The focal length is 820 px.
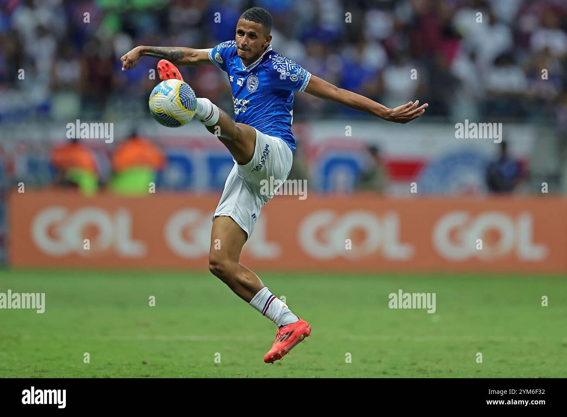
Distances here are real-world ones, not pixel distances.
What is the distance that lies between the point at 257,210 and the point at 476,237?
30.5ft

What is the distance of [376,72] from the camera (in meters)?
18.7

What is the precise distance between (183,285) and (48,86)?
21.0 feet

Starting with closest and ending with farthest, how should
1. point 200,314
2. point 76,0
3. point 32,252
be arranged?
point 200,314
point 32,252
point 76,0

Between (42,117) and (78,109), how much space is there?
85cm

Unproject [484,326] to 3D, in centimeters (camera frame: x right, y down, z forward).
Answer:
(260, 154, 1059)

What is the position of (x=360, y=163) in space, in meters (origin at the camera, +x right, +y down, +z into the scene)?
(1.63, -0.95, 17.22)

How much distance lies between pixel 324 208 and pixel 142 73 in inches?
213

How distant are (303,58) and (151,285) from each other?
719 centimetres

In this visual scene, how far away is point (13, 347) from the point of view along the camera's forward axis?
28.3ft

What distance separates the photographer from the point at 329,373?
750 cm

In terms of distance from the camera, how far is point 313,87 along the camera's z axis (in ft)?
24.2

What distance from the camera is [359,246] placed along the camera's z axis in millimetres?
16016

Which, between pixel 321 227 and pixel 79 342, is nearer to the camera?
pixel 79 342

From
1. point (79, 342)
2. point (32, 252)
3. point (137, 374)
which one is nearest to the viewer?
point (137, 374)

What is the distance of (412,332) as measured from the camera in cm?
1022

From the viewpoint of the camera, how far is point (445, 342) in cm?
944

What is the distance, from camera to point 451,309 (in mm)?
12078

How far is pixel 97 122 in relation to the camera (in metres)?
16.9

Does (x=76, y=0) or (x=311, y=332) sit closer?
(x=311, y=332)

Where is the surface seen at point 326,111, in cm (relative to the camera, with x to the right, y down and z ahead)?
(94, -212, 1775)

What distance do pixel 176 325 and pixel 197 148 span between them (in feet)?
22.9
